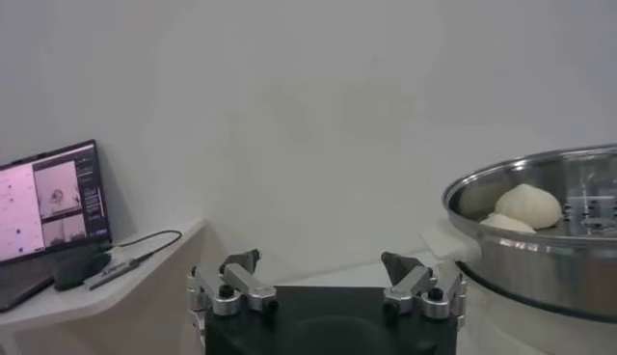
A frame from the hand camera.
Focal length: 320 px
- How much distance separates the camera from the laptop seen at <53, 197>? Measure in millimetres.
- Approximately 761 millimetres
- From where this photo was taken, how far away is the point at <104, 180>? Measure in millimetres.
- Approximately 783 millimetres
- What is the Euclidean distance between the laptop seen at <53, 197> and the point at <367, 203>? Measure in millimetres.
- Approximately 755 millimetres
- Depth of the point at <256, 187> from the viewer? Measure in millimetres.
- Approximately 748 millimetres
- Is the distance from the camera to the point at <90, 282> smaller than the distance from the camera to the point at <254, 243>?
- Yes
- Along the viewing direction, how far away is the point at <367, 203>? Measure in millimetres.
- Approximately 728 millimetres
